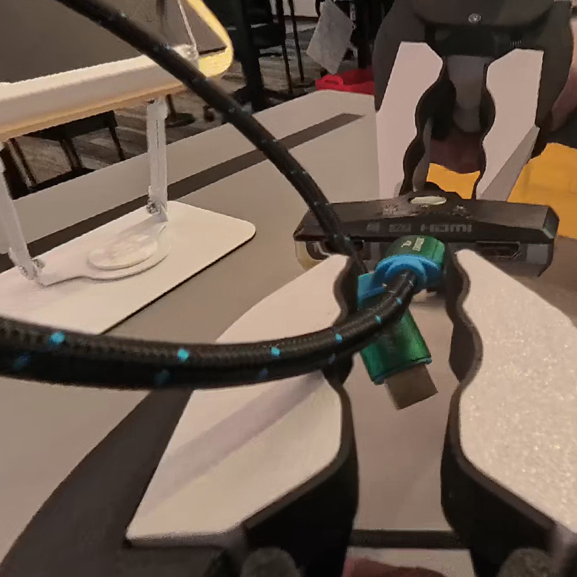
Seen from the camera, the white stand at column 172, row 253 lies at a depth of 21 inches.
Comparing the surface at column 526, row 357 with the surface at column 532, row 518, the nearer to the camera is the surface at column 532, row 518.
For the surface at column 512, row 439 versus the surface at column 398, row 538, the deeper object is the surface at column 398, row 538.
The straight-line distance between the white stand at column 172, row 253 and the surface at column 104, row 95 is 6 inches.
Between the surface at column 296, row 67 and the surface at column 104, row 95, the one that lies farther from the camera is the surface at column 296, row 67.
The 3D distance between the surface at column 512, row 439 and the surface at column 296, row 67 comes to 184 inches.
